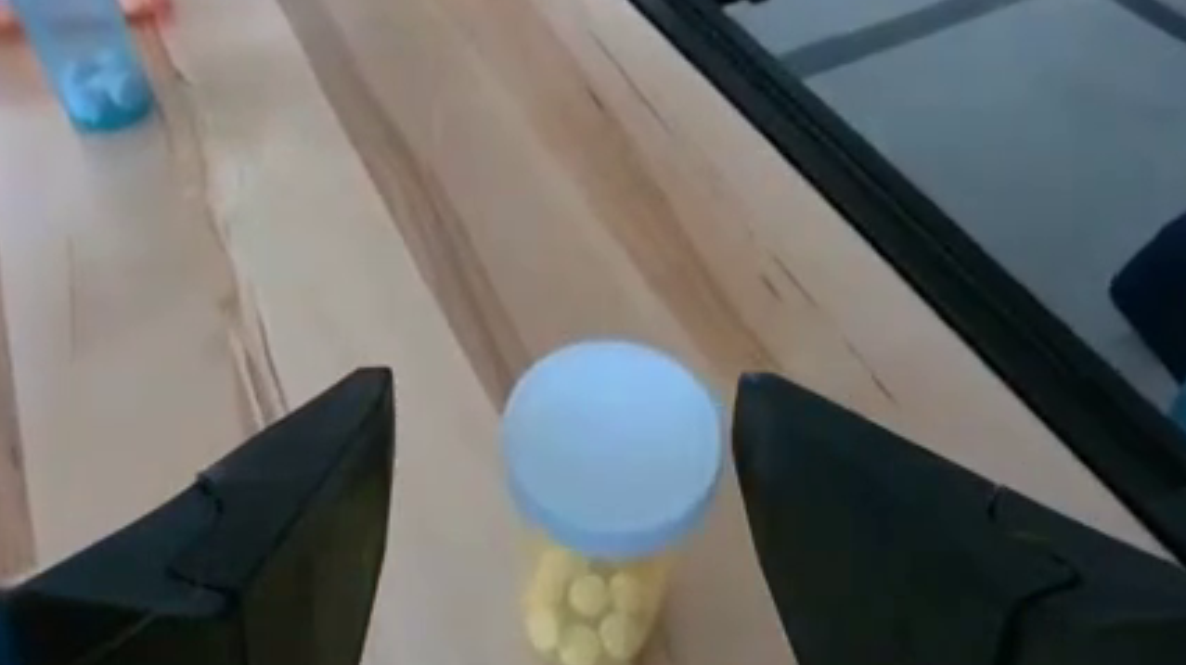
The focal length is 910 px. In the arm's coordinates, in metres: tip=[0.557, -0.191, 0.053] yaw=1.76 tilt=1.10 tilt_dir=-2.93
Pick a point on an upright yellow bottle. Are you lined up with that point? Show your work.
Upright yellow bottle: pixel (605, 502)
Where the gripper would land, going straight down: (582, 415)
Gap right in the image ~ 0.002 m
Gap up in the image ~ -0.012 m
Image right, in the arm's axes = (cos(yaw), sin(yaw)) = (cos(1.76), sin(1.76)) = (-0.188, 0.982)
Image up, in the arm's axes = (-sin(yaw), cos(yaw)) = (-0.982, -0.188)
Move = gap right * image right + gap up * image up = 0.002 * (-0.188, 0.982) + (-0.012) * (-0.982, -0.188) = (0.011, 0.004) m
New position = tip + move = (0.557, -0.191) + (0.011, 0.004) = (0.568, -0.187) m
Distance to move = sqrt(0.011**2 + 0.004**2) = 0.012 m
Lined up (within 0.02 m)? 0.012 < 0.02, so yes
